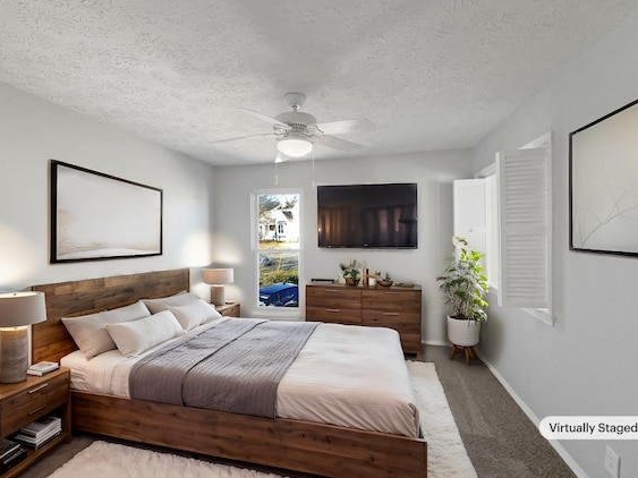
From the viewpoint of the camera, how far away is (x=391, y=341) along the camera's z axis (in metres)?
3.12

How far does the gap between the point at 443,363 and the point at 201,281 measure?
3.40 meters

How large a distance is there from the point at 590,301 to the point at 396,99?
197cm

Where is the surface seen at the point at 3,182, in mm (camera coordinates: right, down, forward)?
(-2293, -409, 2367)

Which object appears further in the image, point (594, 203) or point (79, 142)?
point (79, 142)

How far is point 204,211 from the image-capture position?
16.8 feet

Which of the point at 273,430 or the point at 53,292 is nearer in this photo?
the point at 273,430

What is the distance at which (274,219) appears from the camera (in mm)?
5343

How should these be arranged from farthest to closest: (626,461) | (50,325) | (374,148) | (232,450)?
(374,148) → (50,325) → (232,450) → (626,461)

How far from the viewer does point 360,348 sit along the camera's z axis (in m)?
2.88

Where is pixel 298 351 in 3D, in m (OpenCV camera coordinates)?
(-0.17, 0.93, 2.81)

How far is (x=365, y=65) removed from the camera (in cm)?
223

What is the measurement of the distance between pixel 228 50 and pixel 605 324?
268 centimetres

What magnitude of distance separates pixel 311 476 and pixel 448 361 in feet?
8.12

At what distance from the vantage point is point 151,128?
11.3ft

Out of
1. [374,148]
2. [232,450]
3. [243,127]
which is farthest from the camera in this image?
[374,148]

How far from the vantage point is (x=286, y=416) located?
2180 mm

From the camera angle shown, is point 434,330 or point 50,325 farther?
point 434,330

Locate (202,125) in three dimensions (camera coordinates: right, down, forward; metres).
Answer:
(-1.19, -1.16, 3.36)

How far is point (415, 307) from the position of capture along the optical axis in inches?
170

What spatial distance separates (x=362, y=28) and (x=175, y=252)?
3585 mm

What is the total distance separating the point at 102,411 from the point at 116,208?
189 cm

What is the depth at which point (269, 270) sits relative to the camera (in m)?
5.37
